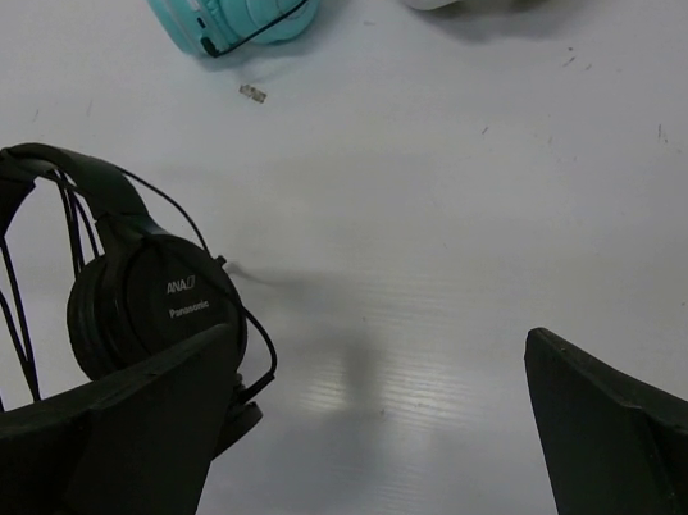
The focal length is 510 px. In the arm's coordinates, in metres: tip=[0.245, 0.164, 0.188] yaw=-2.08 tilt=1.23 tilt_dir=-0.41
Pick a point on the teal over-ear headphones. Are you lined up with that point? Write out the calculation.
Teal over-ear headphones: pixel (212, 16)
Spot straight below the gripper: (467, 399)
Error right in the image ≈ -0.182 m
Error up in the image ≈ 0.295 m
Image right, in the arm's axes = (cos(yaw), sin(yaw)) = (cos(-2.08), sin(-2.08)) = (-0.487, -0.873)
Image up, in the arm's axes = (-sin(yaw), cos(yaw)) = (0.873, -0.487)
Move = error right · image right + error up · image up = -0.182 · (-0.487, -0.873) + 0.295 · (0.873, -0.487) = (0.346, 0.015) m
Goal = tip + move = (0.245, 0.164) + (0.346, 0.015) = (0.591, 0.179) m
Length of the move = √(0.346² + 0.015²) = 0.346 m
Lined up (within 0.02 m)? 0.346 ≥ 0.02, so no
